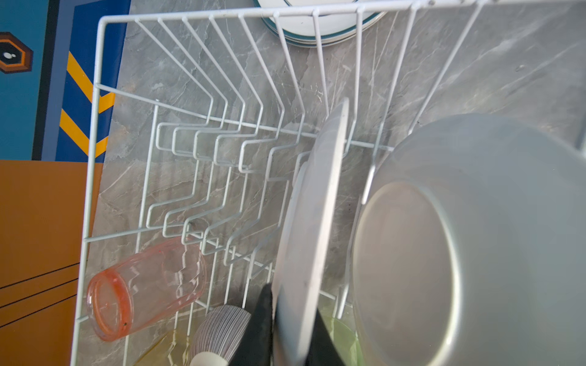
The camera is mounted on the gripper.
If the robot picked up the dish rack located at (x=245, y=131), it would carry it to the pink tumbler located at (x=147, y=286) by moving it to the left in the frame.
The pink tumbler located at (x=147, y=286) is the target; the vertical direction the dish rack located at (x=245, y=131) needs to travel in the image is down.
